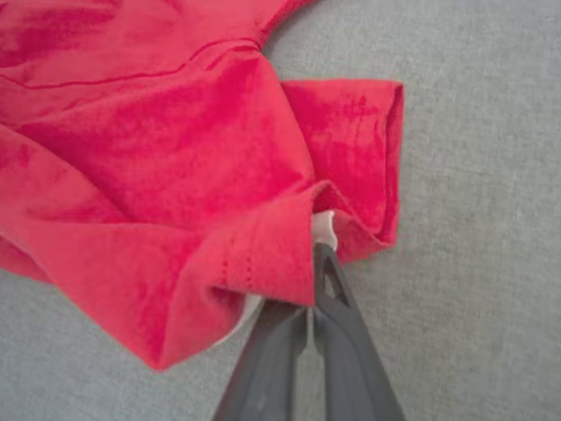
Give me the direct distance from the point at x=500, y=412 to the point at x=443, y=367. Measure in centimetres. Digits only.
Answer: 2.1
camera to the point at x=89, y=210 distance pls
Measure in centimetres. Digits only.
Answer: 15.4
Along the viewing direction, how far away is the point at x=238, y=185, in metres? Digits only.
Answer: 0.147
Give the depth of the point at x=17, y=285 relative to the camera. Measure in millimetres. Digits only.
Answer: 177
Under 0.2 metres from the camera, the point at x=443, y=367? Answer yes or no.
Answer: yes
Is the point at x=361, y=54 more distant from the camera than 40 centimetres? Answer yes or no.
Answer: no
